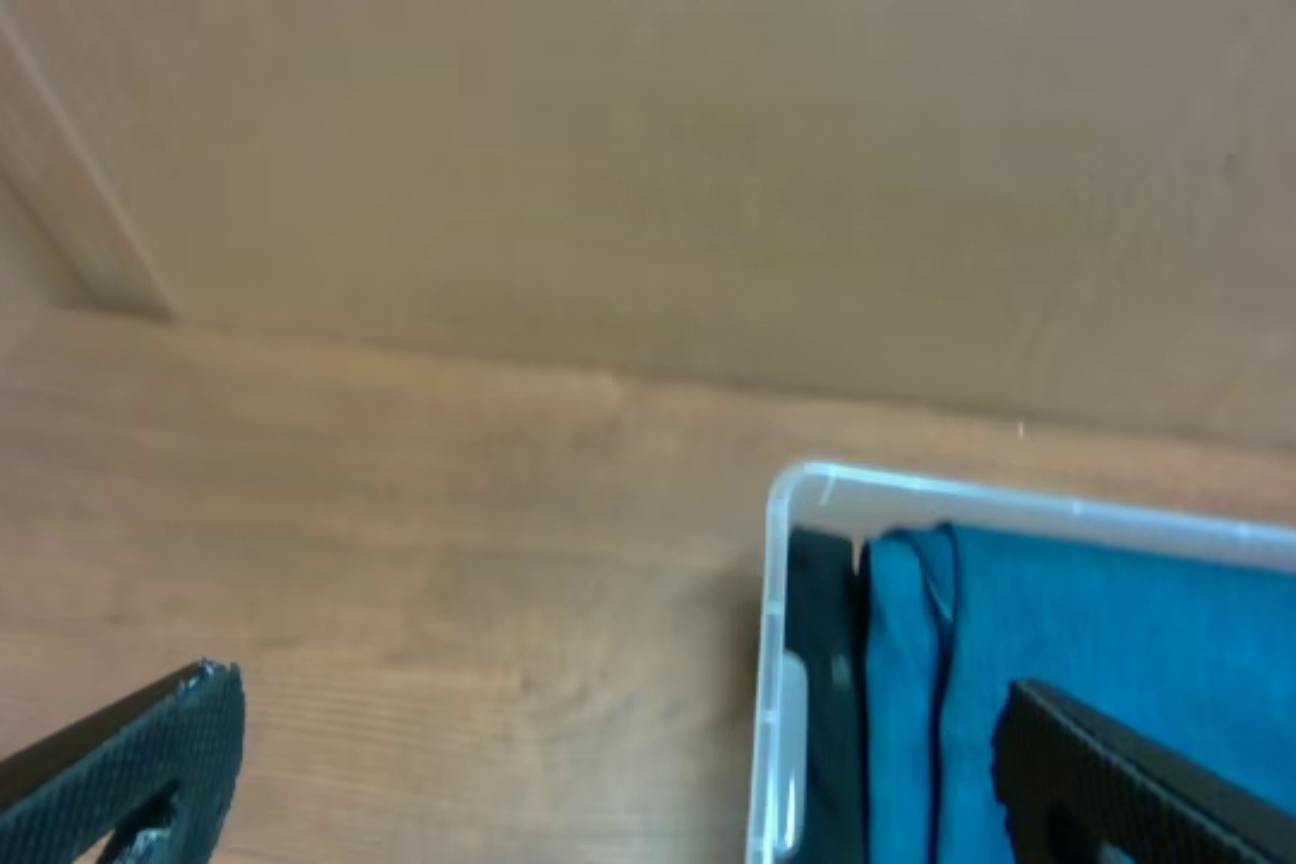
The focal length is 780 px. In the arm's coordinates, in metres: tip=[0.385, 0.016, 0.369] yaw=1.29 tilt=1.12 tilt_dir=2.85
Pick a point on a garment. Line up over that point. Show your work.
Garment: at (1222, 656)
Going straight down, the gripper lands: below the picture
Gap right in the picture: about 0.286 m
Gap up in the picture: about 0.110 m
Picture right, in the arm's axes = (cos(yaw), sin(yaw)) = (cos(1.29), sin(1.29)) = (0.277, 0.961)
Picture up, in the arm's axes = (-sin(yaw), cos(yaw)) = (-0.961, 0.277)
Move = gap right * picture right + gap up * picture up = 0.286 * (0.277, 0.961) + 0.110 * (-0.961, 0.277) = (-0.026, 0.305) m
Goal = tip + move = (0.385, 0.016) + (-0.026, 0.305) = (0.359, 0.321) m
Distance to move = sqrt((-0.026)^2 + 0.305^2) = 0.306 m
Lined up already (within 0.02 m)? 0.306 >= 0.02, so no
